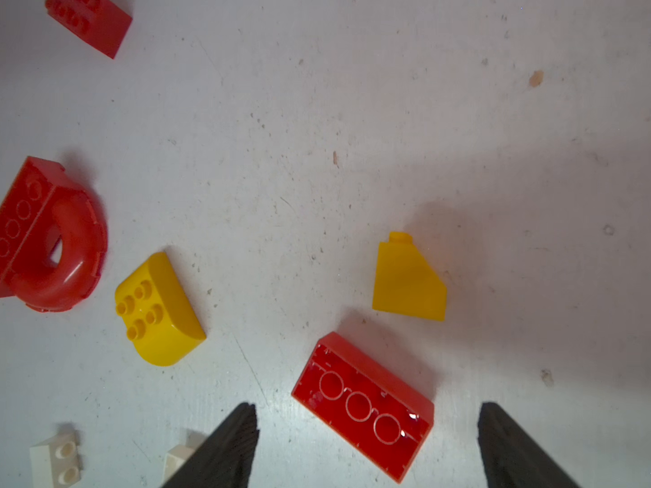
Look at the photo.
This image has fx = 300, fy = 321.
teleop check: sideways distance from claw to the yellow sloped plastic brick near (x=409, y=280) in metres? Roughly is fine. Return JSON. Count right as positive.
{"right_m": 0.02}

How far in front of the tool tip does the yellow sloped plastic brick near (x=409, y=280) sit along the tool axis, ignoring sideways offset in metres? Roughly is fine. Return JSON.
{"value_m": 0.05}

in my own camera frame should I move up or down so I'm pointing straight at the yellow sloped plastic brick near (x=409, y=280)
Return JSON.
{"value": "up"}

